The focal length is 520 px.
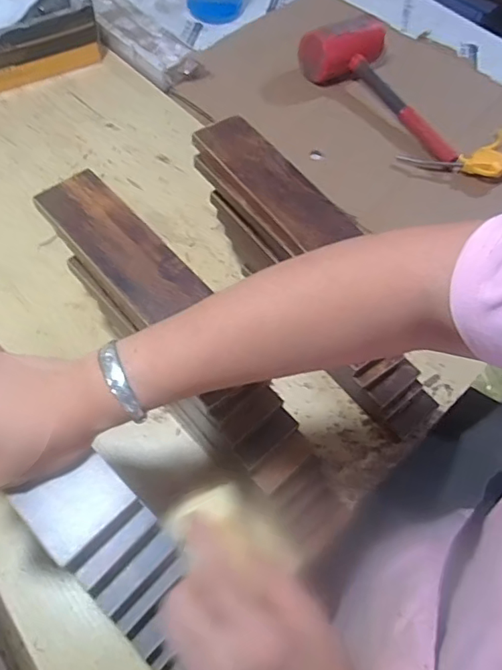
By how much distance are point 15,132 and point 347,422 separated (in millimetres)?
616

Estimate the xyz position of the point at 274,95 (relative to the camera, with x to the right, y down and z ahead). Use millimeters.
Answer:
(37, -391, 837)

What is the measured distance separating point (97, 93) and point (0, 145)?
174mm

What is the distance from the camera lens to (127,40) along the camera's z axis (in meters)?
0.83

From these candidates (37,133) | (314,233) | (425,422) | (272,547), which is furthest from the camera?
(37,133)

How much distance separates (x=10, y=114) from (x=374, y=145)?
554mm

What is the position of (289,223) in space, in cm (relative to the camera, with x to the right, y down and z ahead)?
(3.5, -10.6, 49.2)

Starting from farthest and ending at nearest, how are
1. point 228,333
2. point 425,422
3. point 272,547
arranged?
point 425,422 → point 272,547 → point 228,333

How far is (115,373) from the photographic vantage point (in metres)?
0.33

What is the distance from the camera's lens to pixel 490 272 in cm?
26.0

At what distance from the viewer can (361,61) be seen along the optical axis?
84.2 cm

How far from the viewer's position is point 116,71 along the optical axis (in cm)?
82.8

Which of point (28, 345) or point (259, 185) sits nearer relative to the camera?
point (259, 185)

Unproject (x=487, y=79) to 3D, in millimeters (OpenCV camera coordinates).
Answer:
(422, -459, 941)

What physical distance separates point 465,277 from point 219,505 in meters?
0.21

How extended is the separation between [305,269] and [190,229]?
40.3 centimetres

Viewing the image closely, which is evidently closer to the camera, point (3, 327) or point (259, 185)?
point (259, 185)

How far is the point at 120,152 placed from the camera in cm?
73.2

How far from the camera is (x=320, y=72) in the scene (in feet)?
2.79

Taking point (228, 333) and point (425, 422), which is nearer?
point (228, 333)

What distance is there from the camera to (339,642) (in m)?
0.33

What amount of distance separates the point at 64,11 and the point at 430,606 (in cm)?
87.3

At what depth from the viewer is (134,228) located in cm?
45.1
